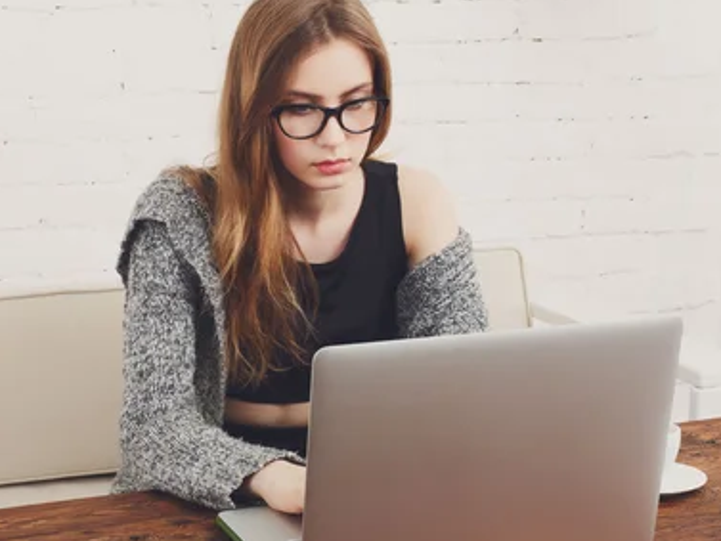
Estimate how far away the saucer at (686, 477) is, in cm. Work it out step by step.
Opposite edges: (661, 479), (708, 479)
Actual size ≈ 5.2 cm
Size in the image = 708 − 661 = 47 px
Focal length ≈ 1470 px
Distance from the camera = focal length × actual size / size in the image = 1470 × 5.2 / 47 = 162.6 cm
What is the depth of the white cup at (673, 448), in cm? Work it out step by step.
Opposite edges: (673, 423), (669, 467)
Actual size ≈ 4.9 cm
Size in the image = √((673 − 669)² + (467 − 423)²) = 44 px
Distance from the camera = focal length × actual size / size in the image = 1470 × 4.9 / 44 = 163.7 cm
